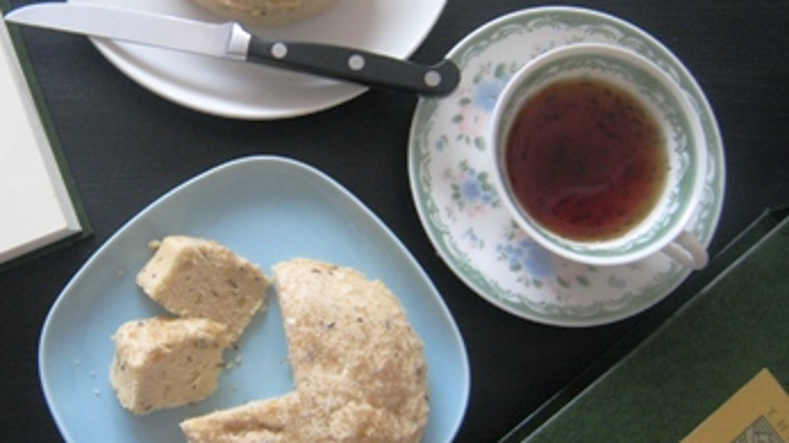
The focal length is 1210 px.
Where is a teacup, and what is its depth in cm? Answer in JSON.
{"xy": [601, 157], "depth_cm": 54.9}
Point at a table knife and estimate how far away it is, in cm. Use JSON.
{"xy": [239, 44], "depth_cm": 54.8}
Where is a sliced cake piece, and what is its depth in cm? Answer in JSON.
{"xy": [205, 282], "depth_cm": 55.2}
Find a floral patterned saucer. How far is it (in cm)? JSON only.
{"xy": [480, 207], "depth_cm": 55.7}
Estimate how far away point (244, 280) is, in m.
0.557
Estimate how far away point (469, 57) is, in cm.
55.6
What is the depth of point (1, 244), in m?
0.560
